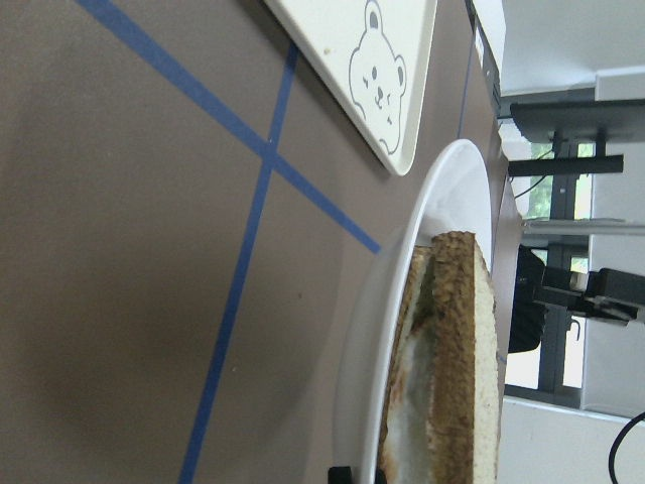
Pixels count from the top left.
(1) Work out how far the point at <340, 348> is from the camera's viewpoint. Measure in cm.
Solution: Its depth is about 36 centimetres.
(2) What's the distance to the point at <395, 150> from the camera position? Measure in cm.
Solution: Looks like 43 centimetres.
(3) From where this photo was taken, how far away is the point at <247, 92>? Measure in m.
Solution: The point at <247, 92> sits about 0.24 metres away.
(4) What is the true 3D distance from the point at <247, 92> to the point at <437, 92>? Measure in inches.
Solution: approx 15 inches
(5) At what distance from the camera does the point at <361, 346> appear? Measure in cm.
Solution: I'd say 17 centimetres.
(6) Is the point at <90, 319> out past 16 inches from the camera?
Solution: no
